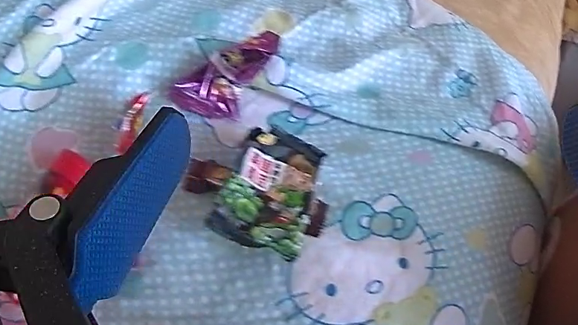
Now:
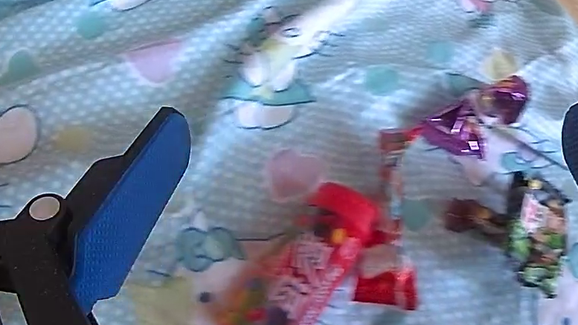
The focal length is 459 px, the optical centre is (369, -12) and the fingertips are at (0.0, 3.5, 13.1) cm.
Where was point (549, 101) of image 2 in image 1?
[332, 54]
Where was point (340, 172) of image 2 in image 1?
[91, 143]
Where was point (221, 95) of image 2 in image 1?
out of view
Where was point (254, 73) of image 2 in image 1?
[14, 62]
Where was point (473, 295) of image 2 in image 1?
[216, 258]
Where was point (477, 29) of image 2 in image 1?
out of view
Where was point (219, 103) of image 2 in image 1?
out of view
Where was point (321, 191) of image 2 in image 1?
[60, 159]
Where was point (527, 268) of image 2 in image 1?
[257, 228]
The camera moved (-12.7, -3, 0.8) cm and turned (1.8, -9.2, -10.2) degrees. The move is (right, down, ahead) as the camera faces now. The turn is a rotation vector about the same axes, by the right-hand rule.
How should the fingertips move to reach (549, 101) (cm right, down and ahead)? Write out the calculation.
Match in image 1: (332, 54)
Lens distortion: too large to triangulate
Depth by eye ≈ 34.3 cm
Right of the camera ≈ 14.5 cm
Down from the camera ≈ 9.1 cm
From the fingertips = (right, down, depth) − fingertips = (14.5, 9.1, 34.3) − (0.0, 3.5, 13.1) = (14.5, 5.6, 21.2) cm
Would closing now pinch that exact spot? no
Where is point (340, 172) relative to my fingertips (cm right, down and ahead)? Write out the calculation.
Match in image 1: (91, 143)
Lens distortion: too large to triangulate
Depth by eye ≈ 24.2 cm
Right of the camera ≈ -1.6 cm
Down from the camera ≈ 10.3 cm
From the fingertips = (right, down, depth) − fingertips = (-1.6, 10.3, 24.2) − (0.0, 3.5, 13.1) = (-1.6, 6.8, 11.1) cm
Would closing now pinch that exact spot? no
